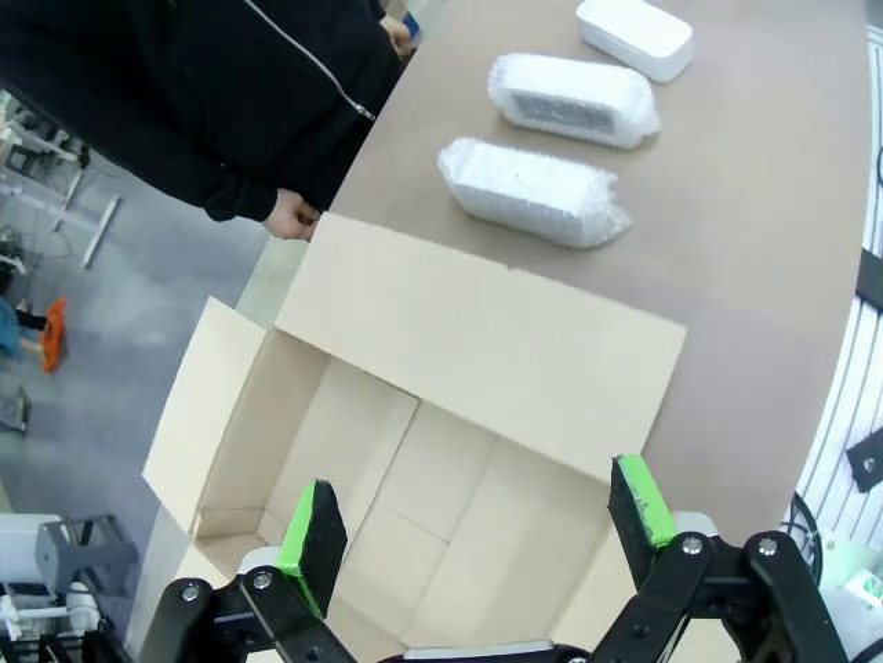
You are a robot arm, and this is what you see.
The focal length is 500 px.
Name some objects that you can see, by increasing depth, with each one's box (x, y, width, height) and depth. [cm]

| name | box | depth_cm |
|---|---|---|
| open cardboard box | [143, 215, 541, 445] | 36.9 |
| bubble-wrapped package | [439, 138, 192, 111] | 40.9 |
| bubble-wrapped package | [488, 54, 171, 95] | 41.4 |
| white plastic box | [577, 0, 116, 83] | 43.9 |

